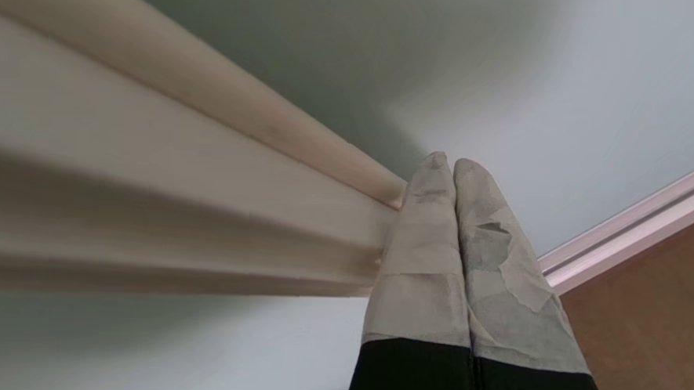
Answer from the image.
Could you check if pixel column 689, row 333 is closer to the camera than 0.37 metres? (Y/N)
N

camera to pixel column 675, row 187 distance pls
0.623 metres

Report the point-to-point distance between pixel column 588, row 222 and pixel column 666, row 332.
0.233 metres

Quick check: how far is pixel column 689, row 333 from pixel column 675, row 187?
0.218 metres

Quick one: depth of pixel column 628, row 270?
0.710 metres

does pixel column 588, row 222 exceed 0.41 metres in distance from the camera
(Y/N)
Y

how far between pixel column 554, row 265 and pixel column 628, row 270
0.155 metres

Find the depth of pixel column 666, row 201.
0.628 metres

